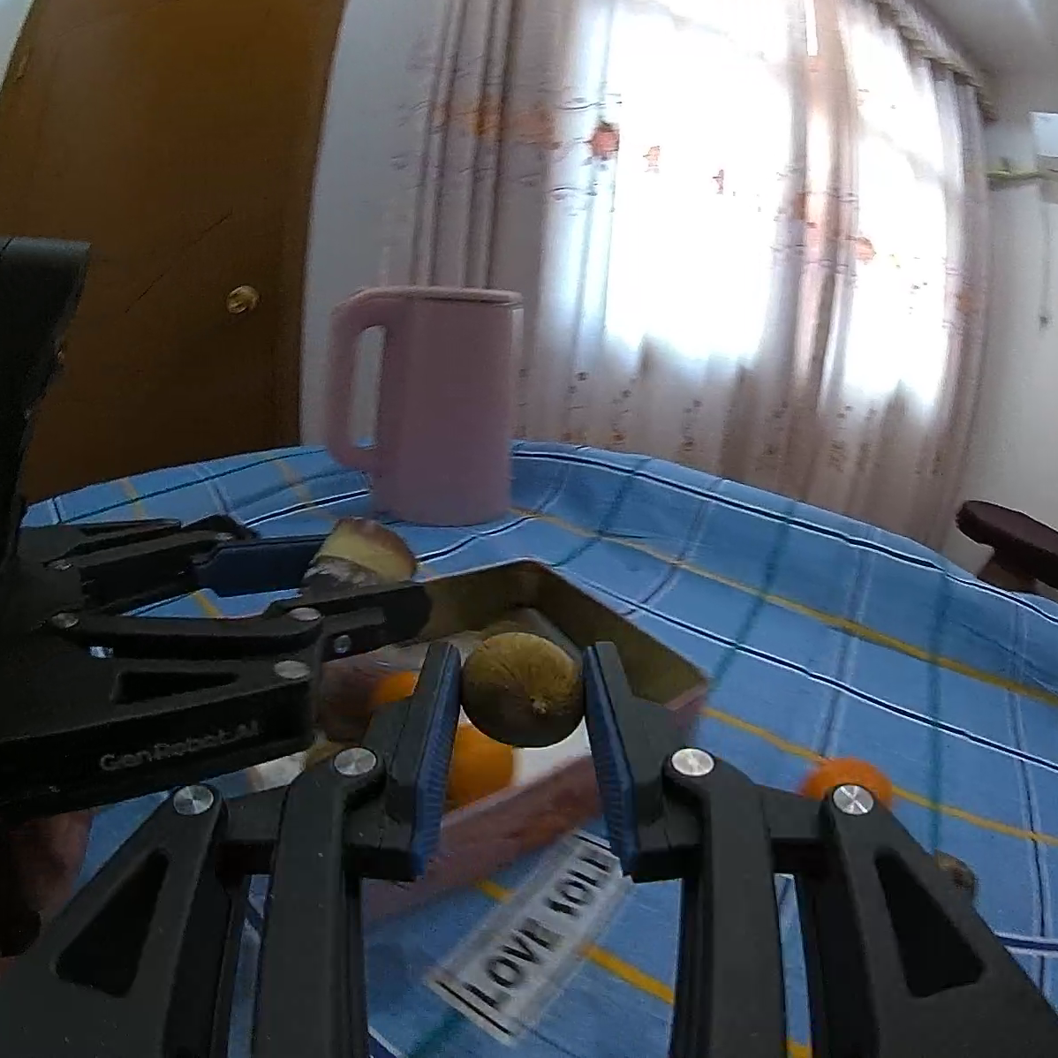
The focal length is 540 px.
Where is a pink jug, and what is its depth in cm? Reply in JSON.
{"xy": [439, 457], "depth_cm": 47.5}
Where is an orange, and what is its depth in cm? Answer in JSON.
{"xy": [831, 773], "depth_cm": 19.1}
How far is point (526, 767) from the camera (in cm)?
22.9
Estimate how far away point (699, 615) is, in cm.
37.3
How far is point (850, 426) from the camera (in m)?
1.509
